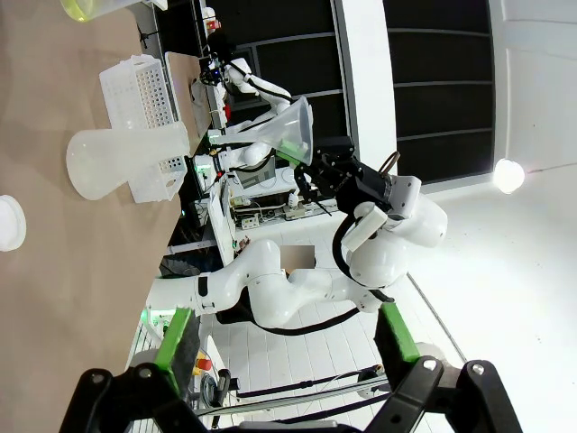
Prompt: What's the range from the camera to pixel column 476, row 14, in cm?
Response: About 381 centimeters.

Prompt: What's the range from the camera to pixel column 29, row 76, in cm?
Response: About 28 centimeters.

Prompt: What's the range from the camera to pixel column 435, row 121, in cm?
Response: About 472 centimeters.

